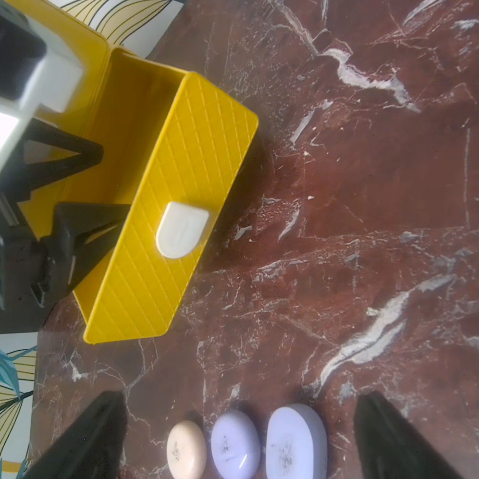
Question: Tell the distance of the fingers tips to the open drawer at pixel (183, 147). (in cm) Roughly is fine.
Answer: 15

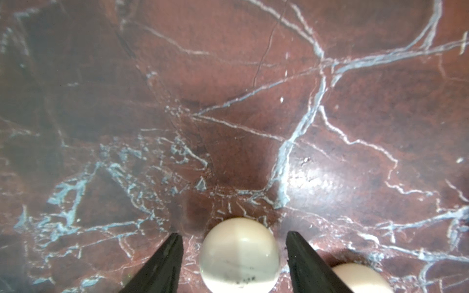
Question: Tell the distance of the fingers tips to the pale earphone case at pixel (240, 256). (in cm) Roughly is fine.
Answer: 1

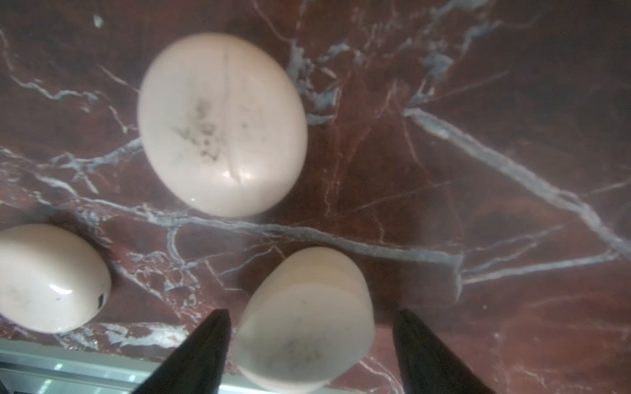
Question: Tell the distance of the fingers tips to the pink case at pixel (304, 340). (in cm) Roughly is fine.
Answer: 2

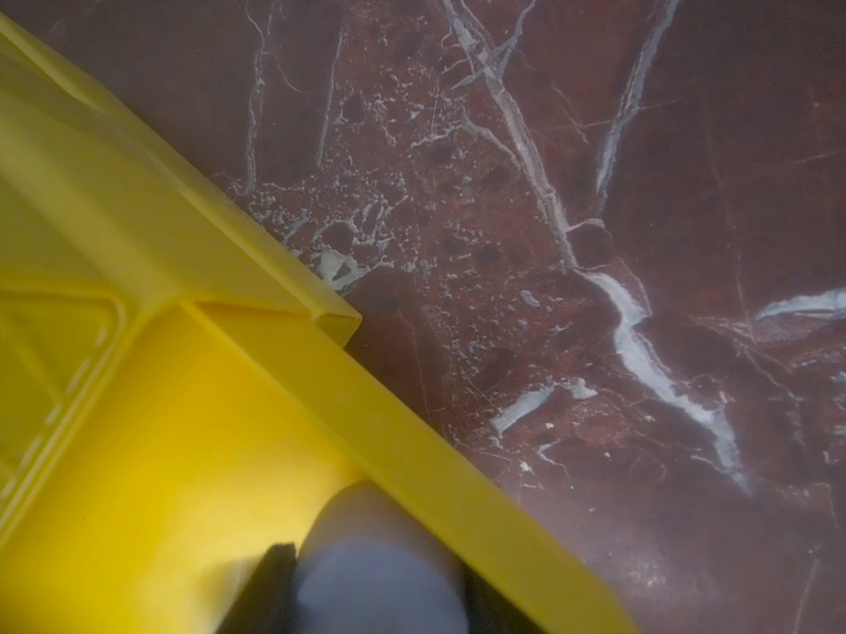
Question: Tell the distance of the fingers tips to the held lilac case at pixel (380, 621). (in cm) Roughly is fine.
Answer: 2

